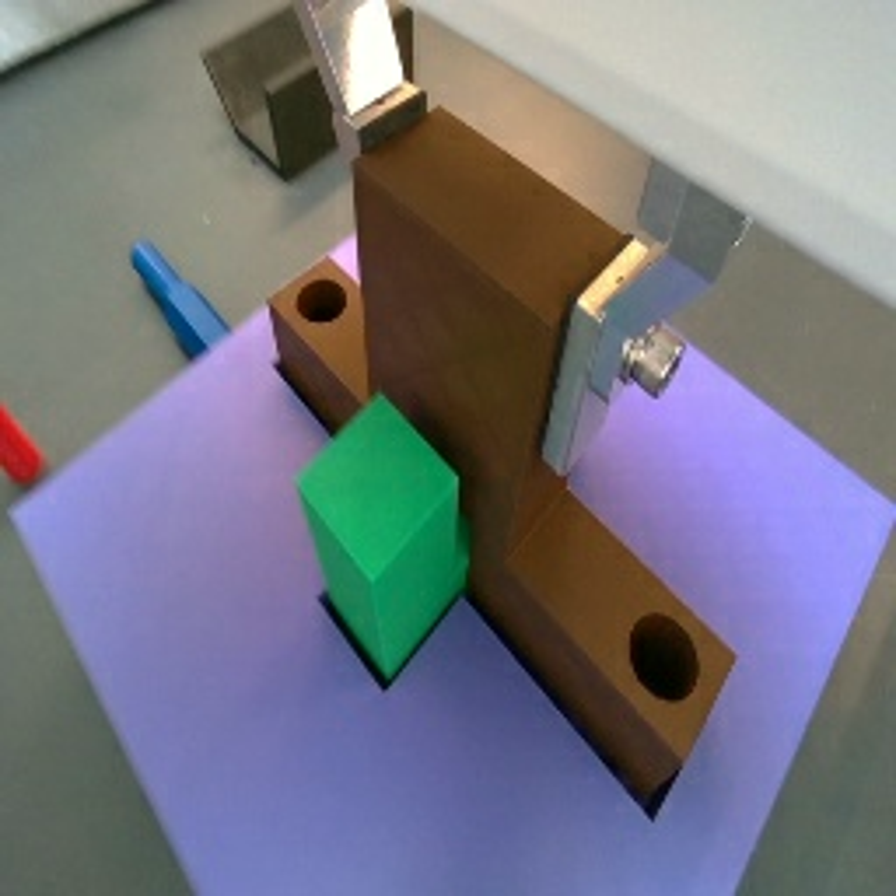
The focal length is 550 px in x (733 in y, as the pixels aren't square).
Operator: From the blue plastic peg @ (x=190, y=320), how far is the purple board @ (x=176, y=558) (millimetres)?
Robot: Around 129 mm.
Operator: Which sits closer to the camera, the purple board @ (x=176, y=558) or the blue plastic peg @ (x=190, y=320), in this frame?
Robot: The nearer one is the purple board.
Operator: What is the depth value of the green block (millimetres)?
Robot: The camera is 133 mm from the green block.
